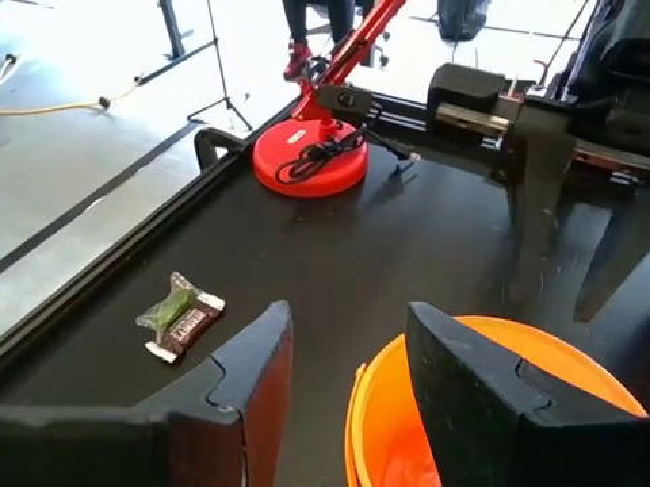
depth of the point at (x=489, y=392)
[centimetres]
The camera is separated from the point at (x=489, y=392) by 6.4cm.

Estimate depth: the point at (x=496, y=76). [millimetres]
The range from the camera to the point at (x=496, y=76) is 222mm.

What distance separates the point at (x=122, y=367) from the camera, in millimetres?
The point at (x=122, y=367) sits 369mm from the camera.

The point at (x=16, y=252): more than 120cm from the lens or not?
yes

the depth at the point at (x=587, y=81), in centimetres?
From the lens, the point at (x=587, y=81) is about 21.0cm away.

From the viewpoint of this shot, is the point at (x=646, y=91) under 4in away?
no

